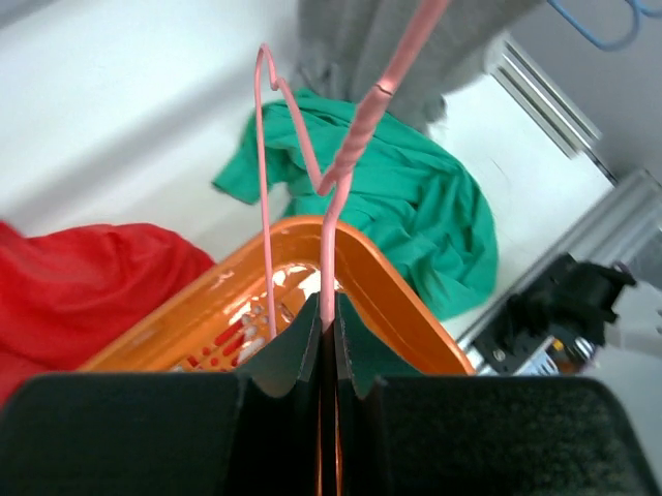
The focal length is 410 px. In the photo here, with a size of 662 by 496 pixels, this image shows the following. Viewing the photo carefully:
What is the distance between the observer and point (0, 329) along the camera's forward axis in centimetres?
41.0

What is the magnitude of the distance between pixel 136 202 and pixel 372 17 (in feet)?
1.165

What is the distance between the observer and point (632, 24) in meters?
0.520

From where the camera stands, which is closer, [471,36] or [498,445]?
[498,445]

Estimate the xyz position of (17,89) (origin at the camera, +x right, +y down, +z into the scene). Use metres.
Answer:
(-0.406, -0.212, 0.515)

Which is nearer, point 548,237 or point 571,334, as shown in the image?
point 571,334

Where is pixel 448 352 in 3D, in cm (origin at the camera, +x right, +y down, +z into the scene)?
(10.7, 9.2, 37.8)

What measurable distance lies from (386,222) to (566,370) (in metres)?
0.333

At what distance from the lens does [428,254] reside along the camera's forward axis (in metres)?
0.492

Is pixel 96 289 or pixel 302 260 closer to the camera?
pixel 96 289

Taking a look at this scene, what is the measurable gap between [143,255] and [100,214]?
107 mm

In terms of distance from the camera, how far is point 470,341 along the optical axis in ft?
1.796

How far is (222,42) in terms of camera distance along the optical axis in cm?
56.9

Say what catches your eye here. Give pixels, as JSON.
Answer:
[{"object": "hanger", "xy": [329, 238]}]

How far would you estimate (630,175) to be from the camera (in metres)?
0.634

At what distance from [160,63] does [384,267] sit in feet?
1.419

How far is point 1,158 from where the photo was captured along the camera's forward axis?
497 mm

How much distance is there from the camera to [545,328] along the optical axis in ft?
1.589
